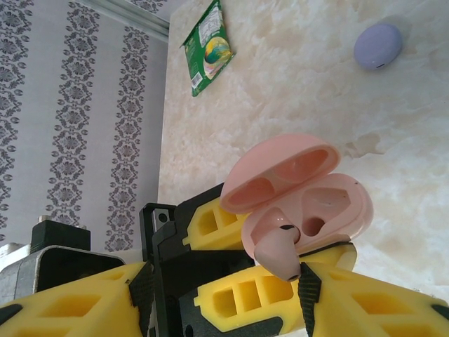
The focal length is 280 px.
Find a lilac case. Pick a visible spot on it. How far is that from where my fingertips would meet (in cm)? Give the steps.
Where the fingertips would meet: at (226, 275), depth ≈ 9.3 cm
Lilac case: at (378, 47), depth ≈ 30.2 cm
Forward = object depth - fingertip depth = 30.2 - 9.3 = 20.9 cm
Right of the fingertips ≈ 17.0 cm
Down from the fingertips ≈ -17.3 cm
Straight-line distance = sqrt(forward^2 + right^2 + down^2) = sqrt(20.9^2 + 17.0^2 + (-17.3)^2) = 32.0 cm
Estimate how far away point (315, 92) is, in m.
0.382
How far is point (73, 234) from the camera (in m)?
0.120
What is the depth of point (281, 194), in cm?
10.6
